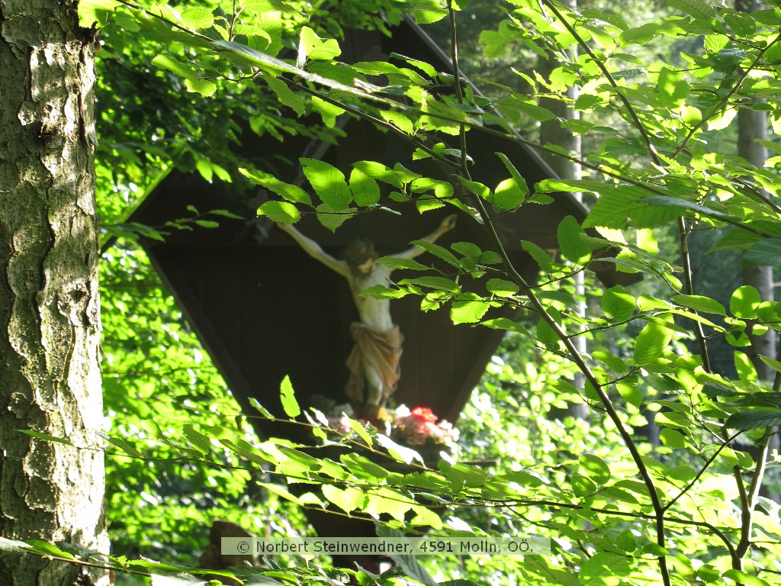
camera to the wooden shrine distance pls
3.52 metres
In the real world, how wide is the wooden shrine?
1.31 metres
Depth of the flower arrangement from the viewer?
3.27 metres
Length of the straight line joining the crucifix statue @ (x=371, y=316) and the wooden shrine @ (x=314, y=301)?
0.22 metres
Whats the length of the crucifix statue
0.56 metres
